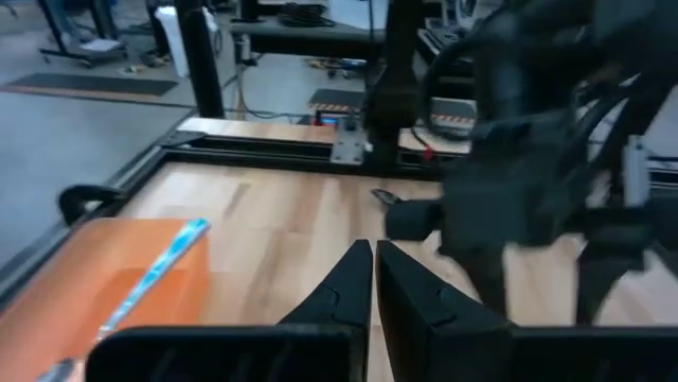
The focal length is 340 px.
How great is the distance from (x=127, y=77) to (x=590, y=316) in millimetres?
4057

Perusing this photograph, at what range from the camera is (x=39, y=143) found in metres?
2.299

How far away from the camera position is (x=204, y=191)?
1.696 feet

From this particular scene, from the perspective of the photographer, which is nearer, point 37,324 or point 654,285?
point 37,324

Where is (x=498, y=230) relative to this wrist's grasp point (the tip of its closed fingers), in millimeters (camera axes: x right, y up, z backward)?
(60, 3, -44)

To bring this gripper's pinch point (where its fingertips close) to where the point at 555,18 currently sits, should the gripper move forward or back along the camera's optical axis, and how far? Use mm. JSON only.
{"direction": "forward", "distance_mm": 43}

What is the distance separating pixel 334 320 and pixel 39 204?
2352 millimetres

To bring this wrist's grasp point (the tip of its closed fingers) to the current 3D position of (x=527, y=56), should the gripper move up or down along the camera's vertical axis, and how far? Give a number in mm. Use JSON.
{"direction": "up", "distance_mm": 90}

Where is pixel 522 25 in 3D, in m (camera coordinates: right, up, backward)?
(0.091, 0.085, -0.171)

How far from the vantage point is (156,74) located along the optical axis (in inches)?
136.67

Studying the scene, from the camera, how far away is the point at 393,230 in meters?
0.244

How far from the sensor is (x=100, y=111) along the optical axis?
108.58 inches

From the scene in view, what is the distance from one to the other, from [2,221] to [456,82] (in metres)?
2.155

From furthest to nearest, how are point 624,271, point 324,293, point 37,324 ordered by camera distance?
point 37,324
point 624,271
point 324,293

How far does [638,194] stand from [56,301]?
0.722 meters

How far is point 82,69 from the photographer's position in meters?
3.483

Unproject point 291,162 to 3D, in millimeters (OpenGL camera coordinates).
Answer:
(-83, 52, -572)

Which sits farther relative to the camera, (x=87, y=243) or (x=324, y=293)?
(x=87, y=243)

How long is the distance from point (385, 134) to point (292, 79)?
3.057 m

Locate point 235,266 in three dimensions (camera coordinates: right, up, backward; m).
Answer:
(-0.124, -0.085, -0.399)

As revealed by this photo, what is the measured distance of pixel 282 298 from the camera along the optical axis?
367 mm

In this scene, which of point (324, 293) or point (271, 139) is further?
point (271, 139)

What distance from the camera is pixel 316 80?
3.372 m

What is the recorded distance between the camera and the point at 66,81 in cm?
320.6

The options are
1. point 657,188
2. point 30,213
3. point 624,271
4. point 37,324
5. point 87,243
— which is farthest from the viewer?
point 30,213

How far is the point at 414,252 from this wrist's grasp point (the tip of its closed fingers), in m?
0.339

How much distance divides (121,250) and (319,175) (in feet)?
0.971
